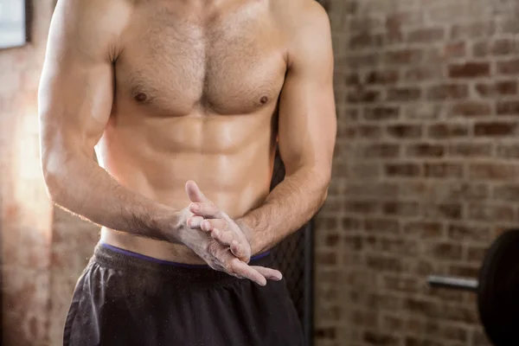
The distance from the camera to the shorts waistband is 6.2 feet.
Measured end to end, the shorts waistband is approximately 1.1 feet.
